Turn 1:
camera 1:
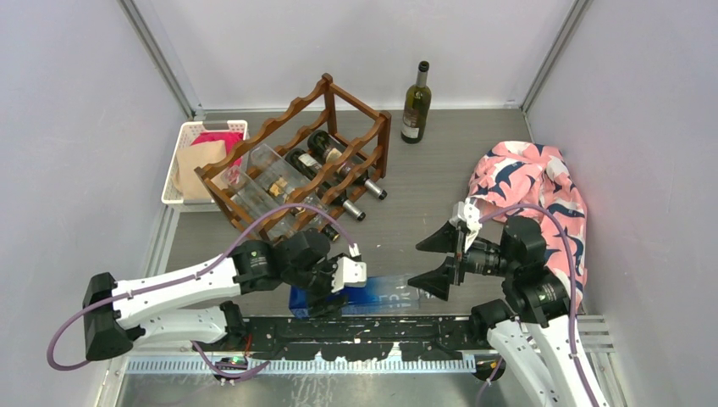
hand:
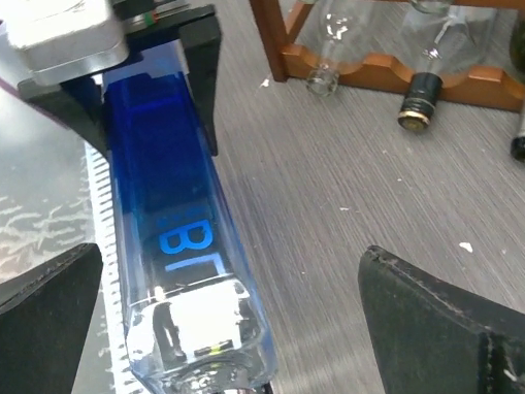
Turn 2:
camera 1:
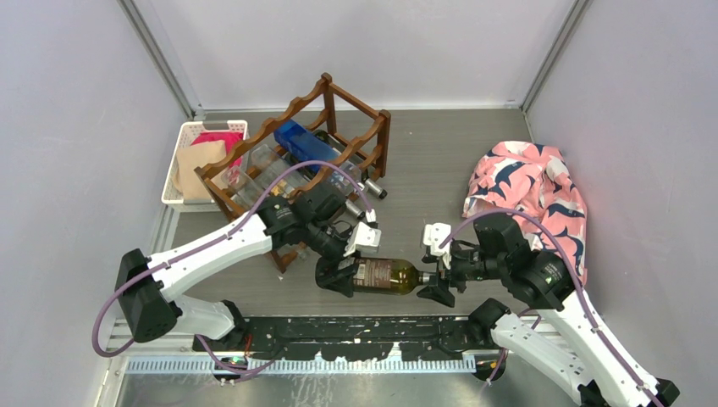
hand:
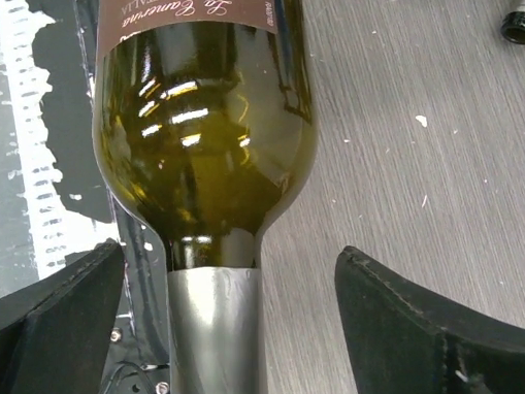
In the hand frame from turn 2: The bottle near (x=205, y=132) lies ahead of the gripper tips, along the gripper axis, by 0.6cm.
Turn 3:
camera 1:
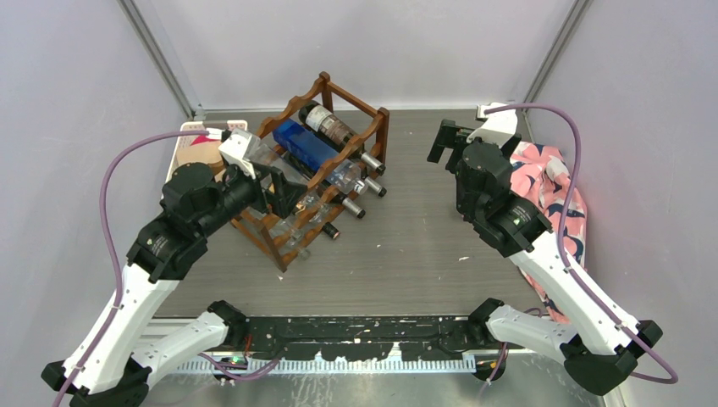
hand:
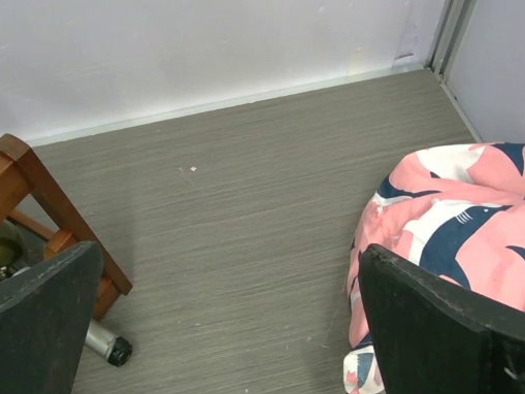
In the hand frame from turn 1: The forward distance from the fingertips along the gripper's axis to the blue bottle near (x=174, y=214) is 6.2cm.
